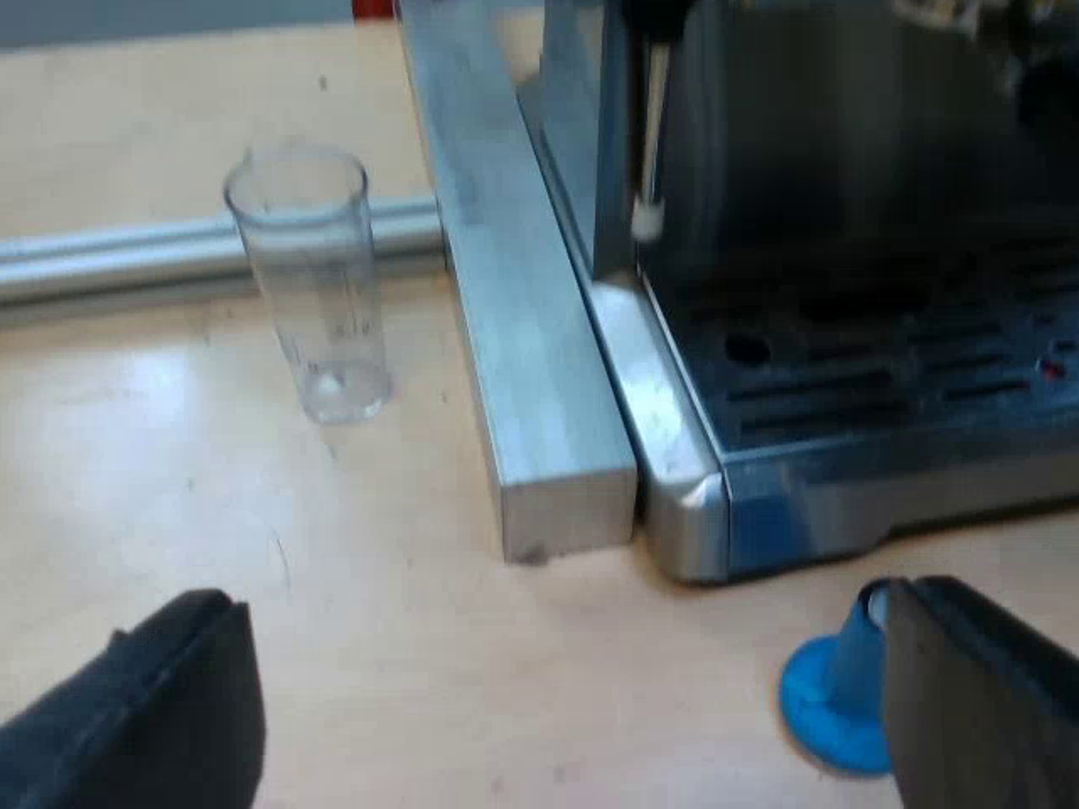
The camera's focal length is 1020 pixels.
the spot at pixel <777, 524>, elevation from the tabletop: 0.037m
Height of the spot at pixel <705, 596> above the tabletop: 0.000m
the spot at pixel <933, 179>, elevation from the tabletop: 0.081m
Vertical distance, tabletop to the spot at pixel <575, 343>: 0.051m
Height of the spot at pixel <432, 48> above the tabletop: 0.051m
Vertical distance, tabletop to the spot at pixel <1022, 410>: 0.055m
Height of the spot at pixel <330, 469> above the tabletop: 0.000m
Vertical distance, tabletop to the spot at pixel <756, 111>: 0.125m
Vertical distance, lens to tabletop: 0.333m
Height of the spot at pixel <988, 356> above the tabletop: 0.056m
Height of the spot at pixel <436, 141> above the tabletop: 0.051m
